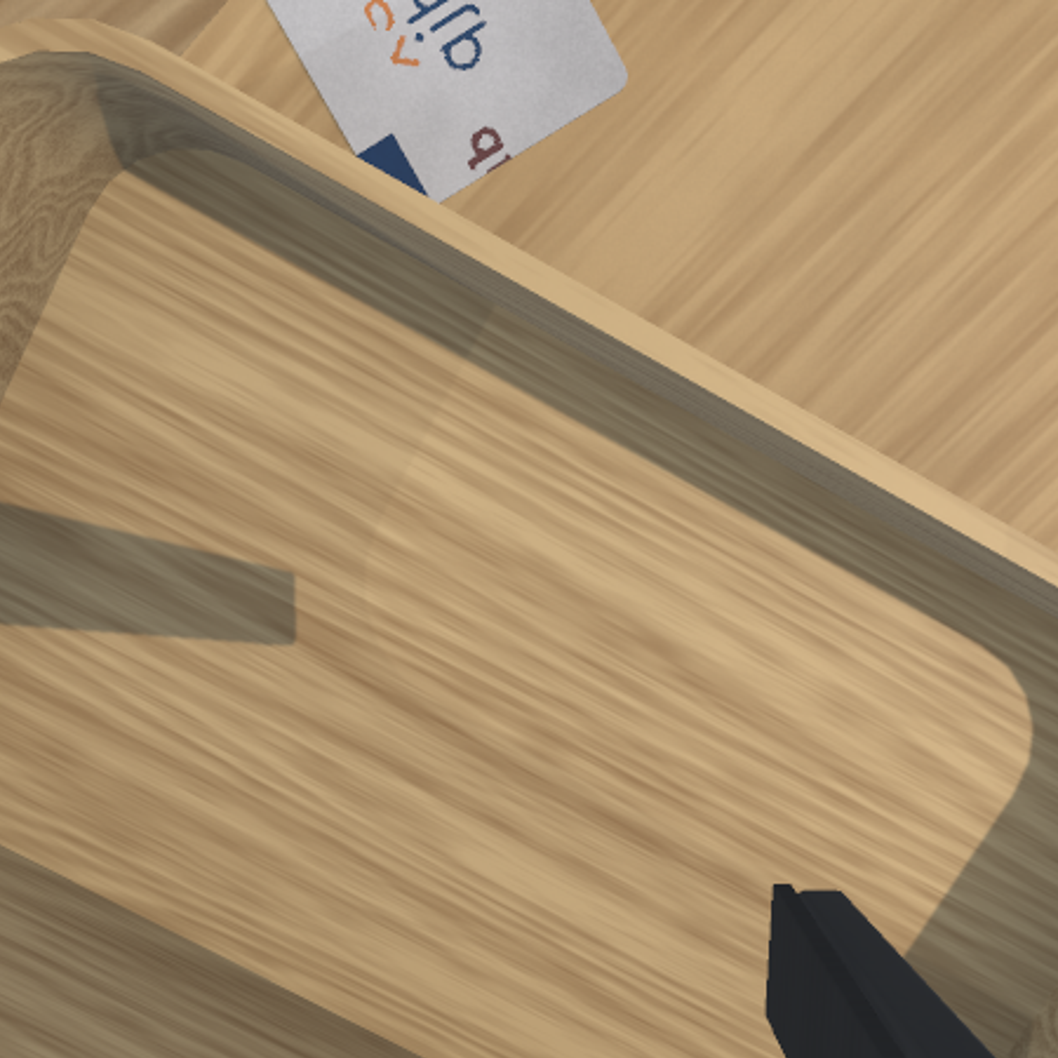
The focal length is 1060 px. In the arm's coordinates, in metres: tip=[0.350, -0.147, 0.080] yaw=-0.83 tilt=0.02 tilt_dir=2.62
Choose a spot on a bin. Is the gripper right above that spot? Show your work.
Bin: pixel (403, 661)
Going straight down, the gripper lands at: (427, 654)
Error right in the picture ≈ -0.006 m
Error up in the picture ≈ -0.002 m
Picture right, in the arm's axes = (cos(yaw), sin(yaw)) = (cos(-0.83), sin(-0.83)) = (0.675, -0.738)
Picture up, in the arm's axes = (-sin(yaw), cos(yaw)) = (0.738, 0.675)
Move = error right × picture right + error up × picture up = -0.006 × (0.675, -0.738) + (-0.002) × (0.738, 0.675) = (-0.006, 0.003) m
Goal = tip + move = (0.350, -0.147) + (-0.006, 0.003) = (0.344, -0.144) m
Distance to move = √((-0.006)² + 0.003²) = 0.007 m
Lined up (within 0.02 m)? 0.007 < 0.02, so yes
